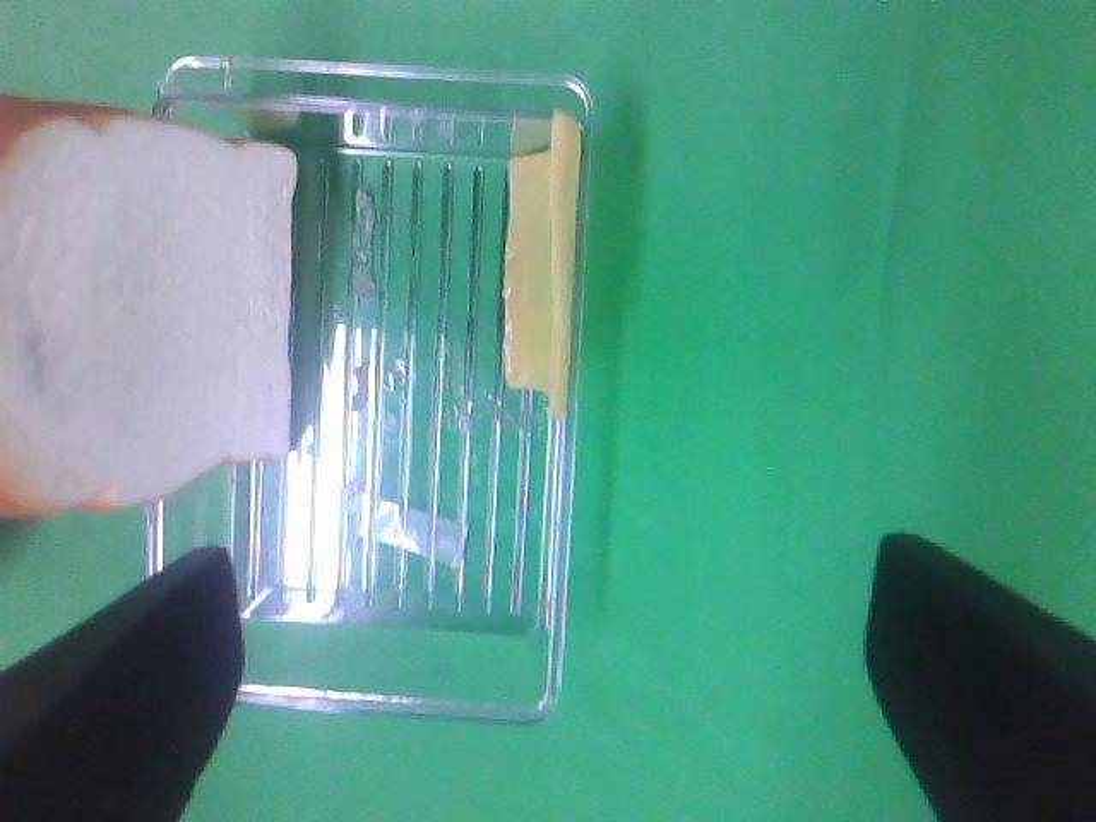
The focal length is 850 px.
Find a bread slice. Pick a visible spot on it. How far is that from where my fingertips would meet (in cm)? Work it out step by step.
Where the fingertips would meet: at (549, 603), depth ≈ 12.0 cm
Bread slice: at (146, 240), depth ≈ 22.3 cm
Ahead = object depth − fingertip depth = 22.3 − 12.0 = 10.3 cm
Right of the fingertips ≈ -10.4 cm
Down from the fingertips ≈ -6.8 cm
Distance = √(ahead² + right² + down²) = √(10.3² + (-10.4)² + (-6.8)²) = 16.1 cm
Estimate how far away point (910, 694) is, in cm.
11.0
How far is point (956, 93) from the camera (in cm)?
29.8
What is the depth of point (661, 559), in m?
0.317
